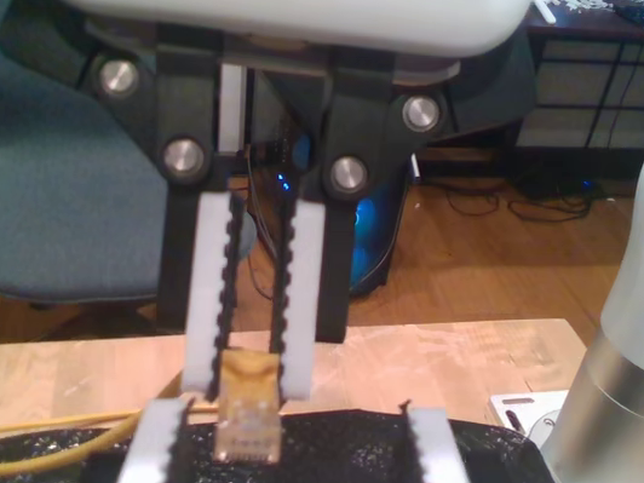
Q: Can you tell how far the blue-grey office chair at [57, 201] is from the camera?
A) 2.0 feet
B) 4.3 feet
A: B)
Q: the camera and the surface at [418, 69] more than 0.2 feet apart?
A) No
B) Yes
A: B)
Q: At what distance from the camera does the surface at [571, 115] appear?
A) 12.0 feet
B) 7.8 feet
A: B)
